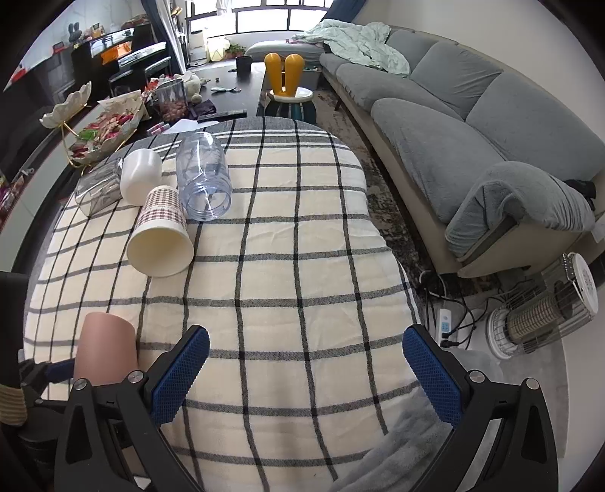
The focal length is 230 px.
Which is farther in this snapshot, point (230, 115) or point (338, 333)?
point (230, 115)

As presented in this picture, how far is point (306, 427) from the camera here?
0.17 m

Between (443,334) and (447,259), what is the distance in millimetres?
294

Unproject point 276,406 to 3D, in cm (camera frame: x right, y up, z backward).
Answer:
(-2.5, -12.8, -17.5)

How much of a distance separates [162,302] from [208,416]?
0.13 metres

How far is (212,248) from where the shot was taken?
25.3 centimetres

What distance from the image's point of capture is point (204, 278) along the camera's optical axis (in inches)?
9.18

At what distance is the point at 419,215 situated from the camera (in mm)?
715

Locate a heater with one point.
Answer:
(544, 310)

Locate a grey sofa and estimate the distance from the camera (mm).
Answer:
(472, 125), 857 mm

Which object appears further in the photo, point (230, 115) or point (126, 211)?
point (230, 115)

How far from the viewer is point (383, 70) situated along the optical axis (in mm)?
1267

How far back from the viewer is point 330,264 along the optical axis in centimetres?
25.2

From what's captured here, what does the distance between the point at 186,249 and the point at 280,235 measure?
0.351 feet

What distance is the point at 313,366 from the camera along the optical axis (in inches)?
7.75

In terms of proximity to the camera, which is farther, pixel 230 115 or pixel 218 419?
pixel 230 115

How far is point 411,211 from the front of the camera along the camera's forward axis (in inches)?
30.20

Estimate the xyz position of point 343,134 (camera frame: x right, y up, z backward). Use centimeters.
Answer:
(24.0, 79.5, -131.5)

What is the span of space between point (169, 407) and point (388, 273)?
0.24 meters
